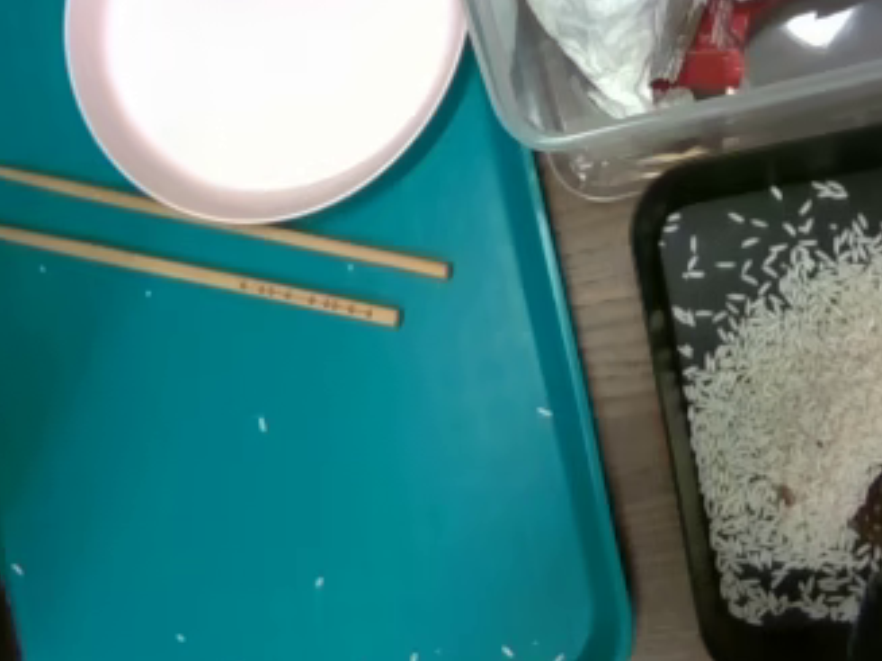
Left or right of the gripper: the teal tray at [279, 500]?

left

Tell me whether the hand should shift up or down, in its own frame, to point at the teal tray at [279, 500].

down

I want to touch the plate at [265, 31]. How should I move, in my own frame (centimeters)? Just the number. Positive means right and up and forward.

-7.6, 1.7, 33.3

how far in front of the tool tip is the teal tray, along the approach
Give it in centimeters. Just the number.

24.1

